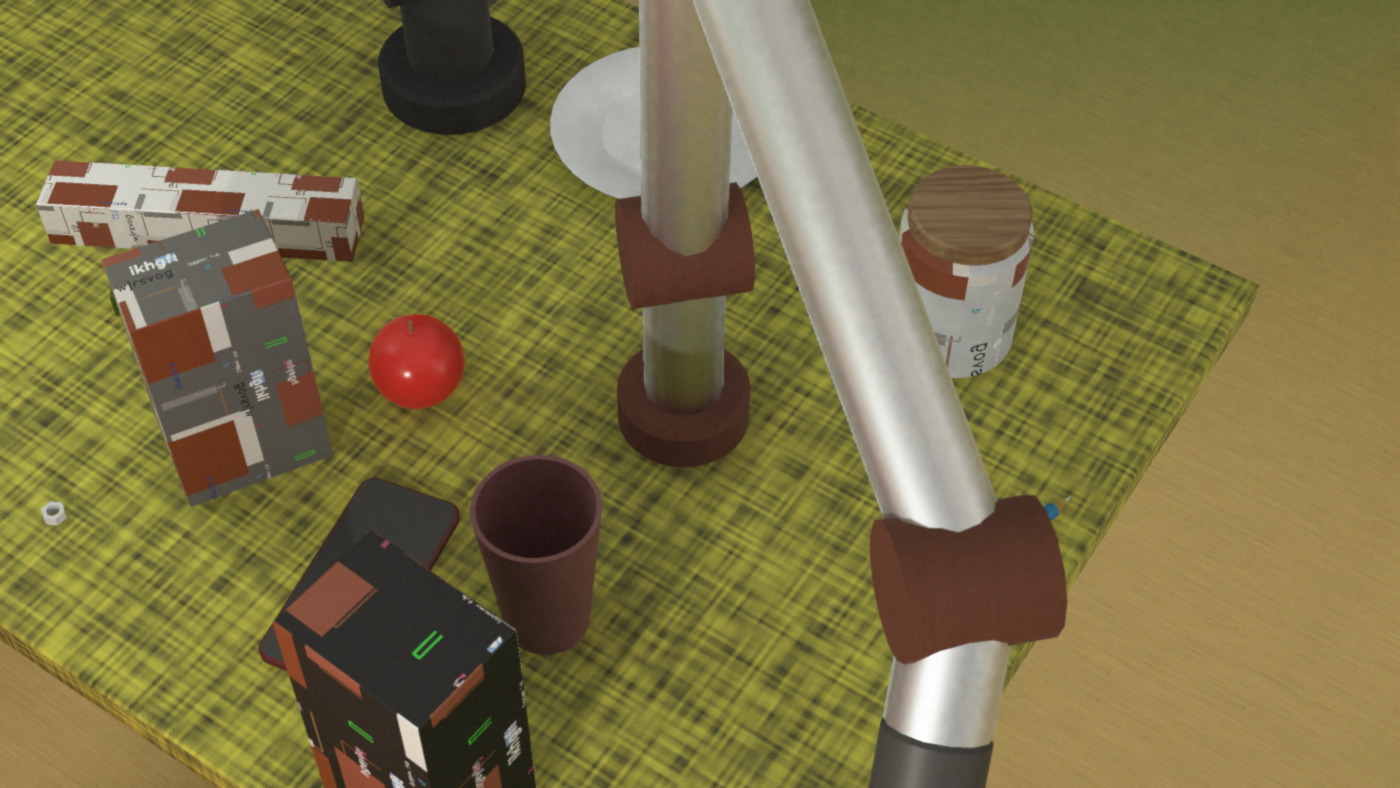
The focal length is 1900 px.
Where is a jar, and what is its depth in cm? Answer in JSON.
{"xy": [969, 261], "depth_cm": 117.4}
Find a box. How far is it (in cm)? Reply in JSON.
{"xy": [222, 354], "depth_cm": 110.7}
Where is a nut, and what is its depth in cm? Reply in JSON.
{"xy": [51, 509], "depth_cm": 118.8}
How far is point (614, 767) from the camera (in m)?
1.08
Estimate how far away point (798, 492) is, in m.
1.21
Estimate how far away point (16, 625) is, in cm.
113.8
